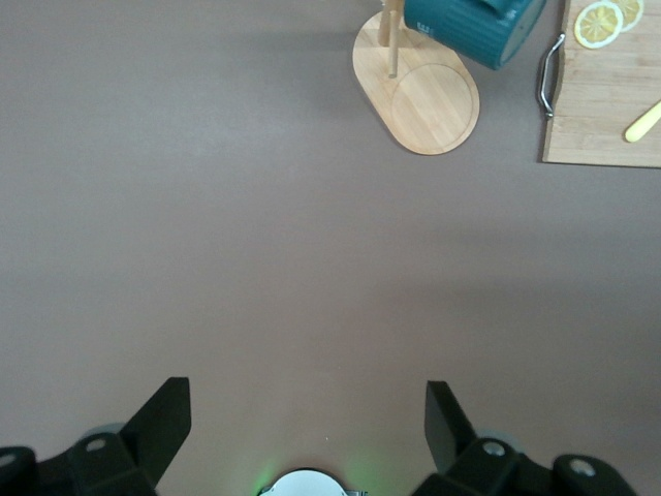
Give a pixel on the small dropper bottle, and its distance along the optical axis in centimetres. I can't tell, because I don't see any small dropper bottle.
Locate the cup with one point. x=469, y=26
